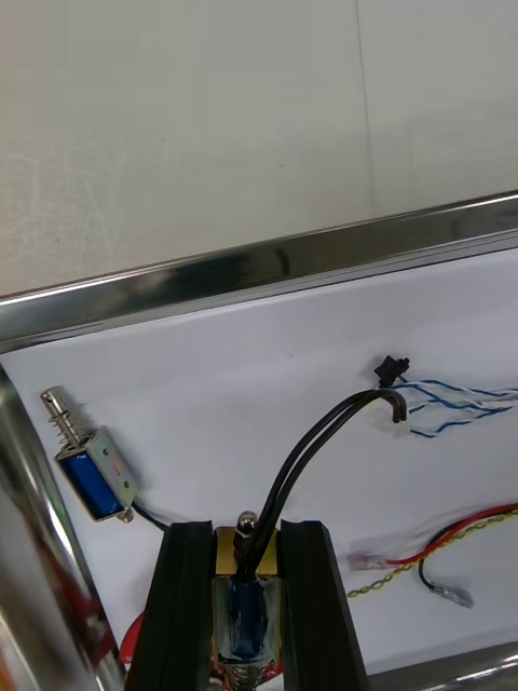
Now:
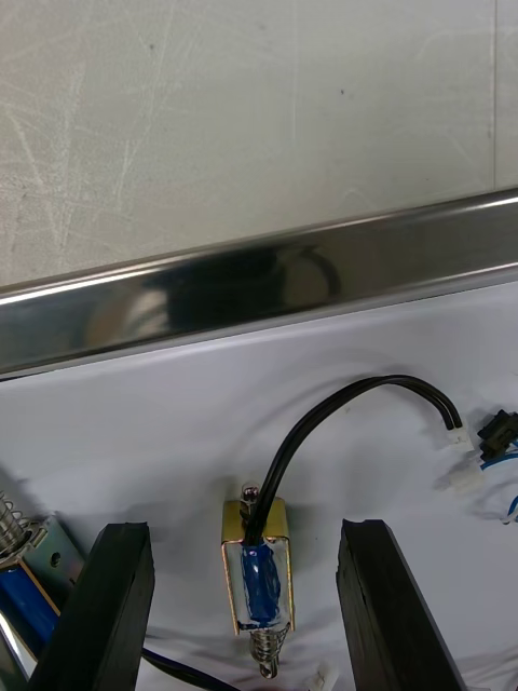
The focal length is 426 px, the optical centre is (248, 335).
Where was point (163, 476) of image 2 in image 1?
[172, 401]
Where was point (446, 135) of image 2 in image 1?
[340, 186]
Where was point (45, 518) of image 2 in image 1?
[96, 430]
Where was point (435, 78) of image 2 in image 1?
[331, 153]
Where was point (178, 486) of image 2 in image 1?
[182, 408]
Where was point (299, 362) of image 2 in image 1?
[257, 325]
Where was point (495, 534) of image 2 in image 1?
[394, 443]
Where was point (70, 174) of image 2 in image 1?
[116, 213]
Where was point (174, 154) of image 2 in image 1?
[178, 200]
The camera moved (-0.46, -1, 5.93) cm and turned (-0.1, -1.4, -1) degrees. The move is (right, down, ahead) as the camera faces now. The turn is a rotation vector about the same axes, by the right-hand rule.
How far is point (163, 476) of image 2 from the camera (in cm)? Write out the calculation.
Match in image 1: (172, 401)
Lens distortion: small
With the camera's turn undone = (172, 401) rotated by (0.1, 1.4, 1) degrees = (182, 399)
Parallax in y = 399 - 476 = -77 px
Pixels from centre = 399 - 335 = 64 px
Depth = (focal length * move down - pixels from centre * move ahead) / parallax = (426 * (-1) - 64 * 5.93) / (-77) = (-426 - 379.52) / (-77) = -805.52 / (-77) = 10.5 cm
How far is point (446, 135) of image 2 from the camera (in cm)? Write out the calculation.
Match in image 1: (340, 186)
Lens distortion: small
With the camera's turn undone = (340, 186) rotated by (0.1, 1.4, 1) degrees = (354, 186)
Parallax in x = 354 - 446 = -92 px
Pixels from centre = 354 - 248 = 106 px
Depth = (focal length * move right - pixels from centre * move ahead) / parallax = (426 * (-0.46) - 106 * 5.93) / (-92) = (-195.96 - 628.58) / (-92) = -824.54 / (-92) = 9.0 cm
